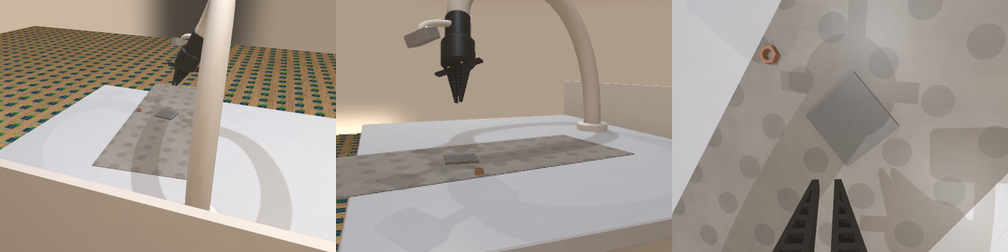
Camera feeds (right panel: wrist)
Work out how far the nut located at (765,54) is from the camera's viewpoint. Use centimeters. 24.5
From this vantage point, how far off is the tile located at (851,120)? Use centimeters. 22.8
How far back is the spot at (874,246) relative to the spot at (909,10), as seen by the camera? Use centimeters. 4.1
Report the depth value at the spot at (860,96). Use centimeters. 22.3
